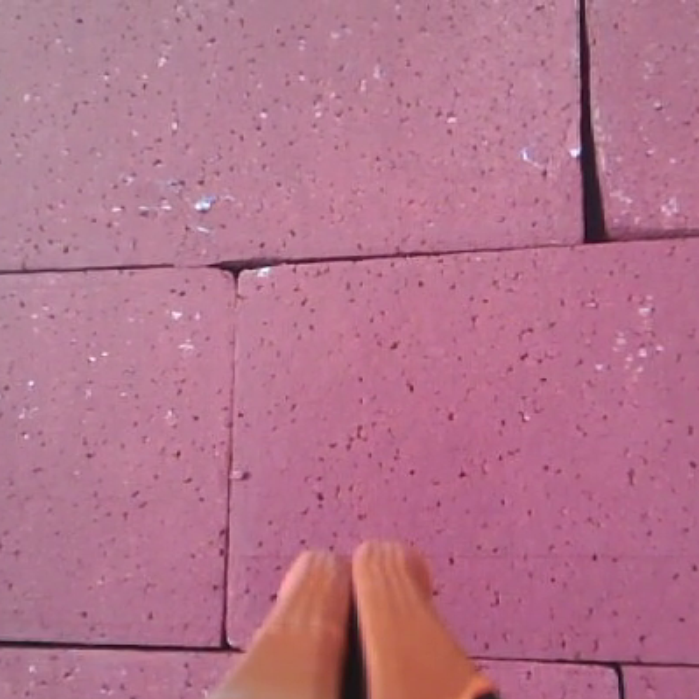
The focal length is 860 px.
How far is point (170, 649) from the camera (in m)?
0.262
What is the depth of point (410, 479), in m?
0.257
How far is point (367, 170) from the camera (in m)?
0.279
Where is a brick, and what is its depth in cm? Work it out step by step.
Pixel: (18, 451)
Opposite edges: (17, 277), (17, 638)
Span in pixels = 638 - 277 = 361 px
Physical span ~ 11.9 cm
Depth = focal length * physical span / span in pixels = 860 * 11.9 / 361 = 28.3 cm
